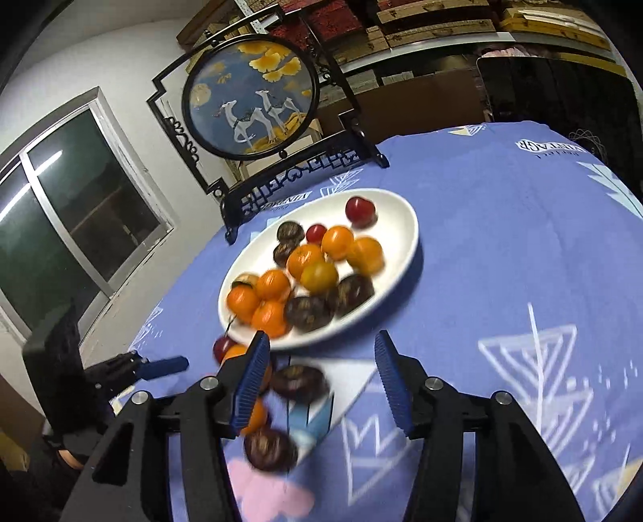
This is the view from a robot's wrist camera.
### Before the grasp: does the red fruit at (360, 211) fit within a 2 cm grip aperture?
no

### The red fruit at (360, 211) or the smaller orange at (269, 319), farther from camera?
the red fruit

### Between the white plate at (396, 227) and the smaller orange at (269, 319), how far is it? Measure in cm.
17 cm

